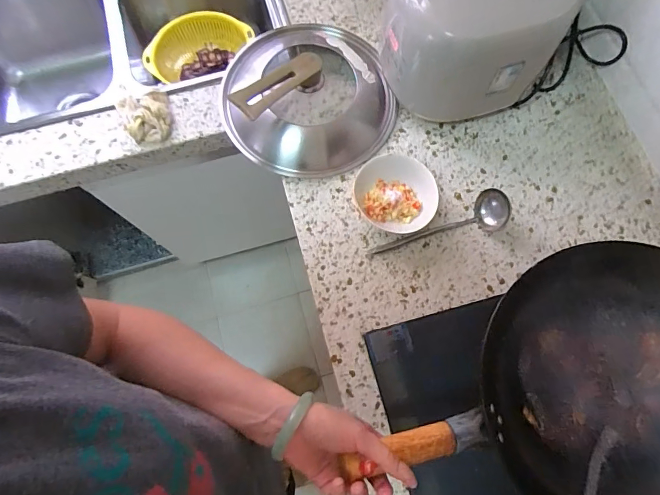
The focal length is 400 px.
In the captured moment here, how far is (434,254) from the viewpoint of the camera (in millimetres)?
660

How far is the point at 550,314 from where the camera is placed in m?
0.52

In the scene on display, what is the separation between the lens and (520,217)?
677 mm

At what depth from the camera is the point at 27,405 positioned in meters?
0.22

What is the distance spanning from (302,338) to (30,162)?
944mm

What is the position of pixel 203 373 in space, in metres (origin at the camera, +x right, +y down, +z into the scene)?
(-0.126, 0.125, 0.393)

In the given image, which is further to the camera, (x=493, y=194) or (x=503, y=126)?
(x=503, y=126)

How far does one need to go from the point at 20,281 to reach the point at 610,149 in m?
0.86

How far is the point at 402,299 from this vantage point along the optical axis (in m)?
0.64

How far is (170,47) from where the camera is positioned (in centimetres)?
90.3

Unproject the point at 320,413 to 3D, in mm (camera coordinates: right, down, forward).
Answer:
(-9, 157, 375)

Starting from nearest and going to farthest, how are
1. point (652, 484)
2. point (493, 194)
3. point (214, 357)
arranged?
point (214, 357) < point (652, 484) < point (493, 194)

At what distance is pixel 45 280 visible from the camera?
0.32 metres

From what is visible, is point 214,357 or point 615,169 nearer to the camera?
point 214,357

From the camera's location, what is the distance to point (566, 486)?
0.46 meters

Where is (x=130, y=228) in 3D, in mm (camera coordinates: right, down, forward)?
(-692, -66, 1375)

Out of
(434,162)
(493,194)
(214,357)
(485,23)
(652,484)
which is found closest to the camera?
(214,357)

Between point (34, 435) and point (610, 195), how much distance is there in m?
0.82

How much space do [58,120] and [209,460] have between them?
70.5 cm

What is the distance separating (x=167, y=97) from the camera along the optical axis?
0.73 meters

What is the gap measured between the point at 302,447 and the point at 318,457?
0.085 feet

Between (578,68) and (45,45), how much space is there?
3.907 ft

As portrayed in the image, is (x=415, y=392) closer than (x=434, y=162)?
Yes
